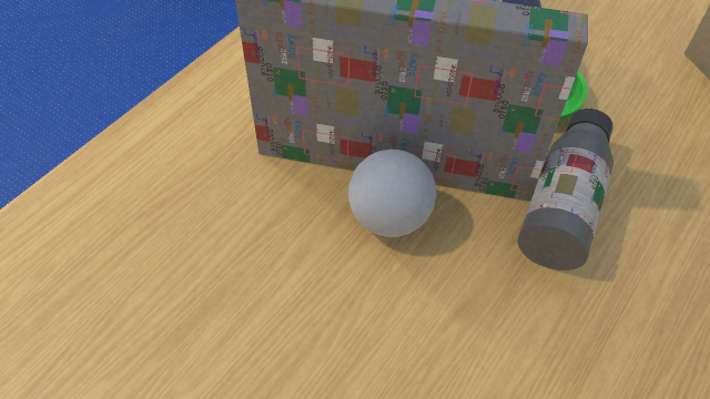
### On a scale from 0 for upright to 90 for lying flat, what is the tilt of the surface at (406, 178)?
67°

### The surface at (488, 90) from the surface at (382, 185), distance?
84mm

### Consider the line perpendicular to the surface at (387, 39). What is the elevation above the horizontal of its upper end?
0°

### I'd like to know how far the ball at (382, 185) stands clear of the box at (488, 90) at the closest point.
7mm

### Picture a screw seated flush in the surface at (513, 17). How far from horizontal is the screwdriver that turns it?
90°

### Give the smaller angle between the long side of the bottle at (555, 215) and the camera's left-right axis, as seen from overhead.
66°

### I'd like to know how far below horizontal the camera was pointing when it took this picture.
53°

